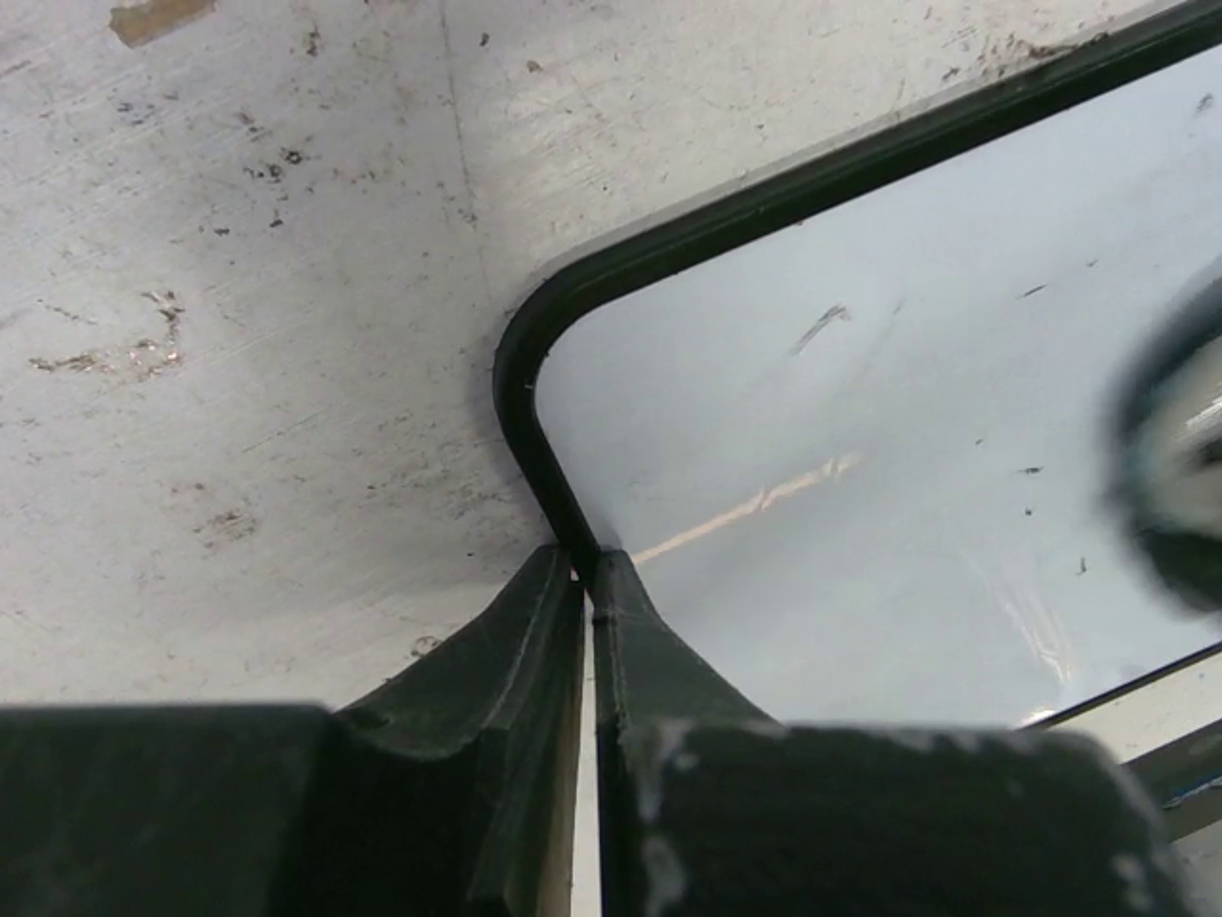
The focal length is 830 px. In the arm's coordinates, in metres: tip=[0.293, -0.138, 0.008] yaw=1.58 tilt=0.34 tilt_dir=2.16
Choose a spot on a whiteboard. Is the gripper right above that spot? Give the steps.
Whiteboard: at (875, 423)
Where the gripper would land: (582, 558)
Error right in the picture: about 0.054 m
Error up in the picture: about 0.020 m
Picture right, in the arm's axes = (cos(yaw), sin(yaw)) = (cos(1.58), sin(1.58)) = (-0.009, 1.000)
Picture up, in the arm's axes = (-sin(yaw), cos(yaw)) = (-1.000, -0.009)
Move = error right * picture right + error up * picture up = 0.054 * (-0.009, 1.000) + 0.020 * (-1.000, -0.009) = (-0.020, 0.054) m
Target = tip + move = (0.293, -0.138) + (-0.020, 0.054) = (0.273, -0.084) m
Distance to move = sqrt((-0.020)^2 + 0.054^2) = 0.058 m
Lined up (within 0.02 m)? 0.058 >= 0.02, so no
